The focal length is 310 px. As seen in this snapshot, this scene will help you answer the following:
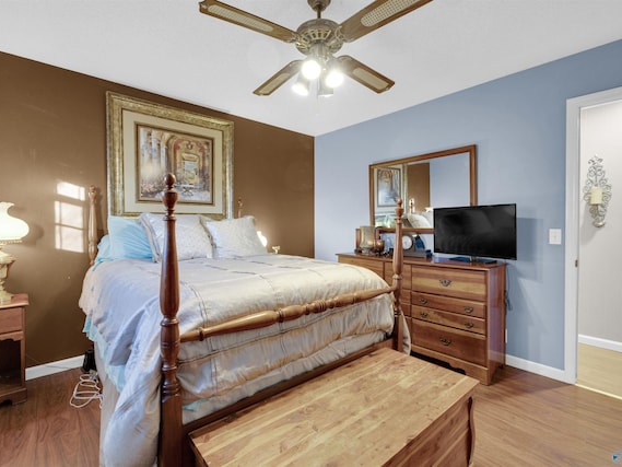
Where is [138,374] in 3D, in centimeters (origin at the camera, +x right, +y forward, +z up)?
(-62, 111, -50)

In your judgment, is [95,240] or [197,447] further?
[95,240]

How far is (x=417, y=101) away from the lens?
3309 millimetres

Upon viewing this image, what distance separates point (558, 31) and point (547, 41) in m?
0.11

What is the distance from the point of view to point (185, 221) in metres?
2.78

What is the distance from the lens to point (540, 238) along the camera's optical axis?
102 inches

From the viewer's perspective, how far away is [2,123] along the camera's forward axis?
238 centimetres

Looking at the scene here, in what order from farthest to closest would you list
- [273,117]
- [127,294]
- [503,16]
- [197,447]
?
[273,117] → [503,16] → [127,294] → [197,447]

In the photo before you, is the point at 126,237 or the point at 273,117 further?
the point at 273,117

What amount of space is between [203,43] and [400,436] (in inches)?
104

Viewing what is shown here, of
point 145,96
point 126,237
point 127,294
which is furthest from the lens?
point 145,96

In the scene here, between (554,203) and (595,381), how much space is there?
1.42 metres

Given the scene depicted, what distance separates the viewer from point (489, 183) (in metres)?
2.89

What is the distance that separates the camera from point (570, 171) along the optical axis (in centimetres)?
242

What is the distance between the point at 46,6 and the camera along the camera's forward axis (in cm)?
189

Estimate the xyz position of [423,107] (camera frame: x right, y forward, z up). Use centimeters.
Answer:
(120, 335, 134)

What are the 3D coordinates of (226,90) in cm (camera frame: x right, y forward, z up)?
(-83, 306, 141)

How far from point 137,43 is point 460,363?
3.49 metres

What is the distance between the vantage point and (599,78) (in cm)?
231

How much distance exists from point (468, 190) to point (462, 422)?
6.98 ft

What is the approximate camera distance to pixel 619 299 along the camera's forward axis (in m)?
3.04

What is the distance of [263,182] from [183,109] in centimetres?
126

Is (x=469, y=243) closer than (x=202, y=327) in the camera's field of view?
No
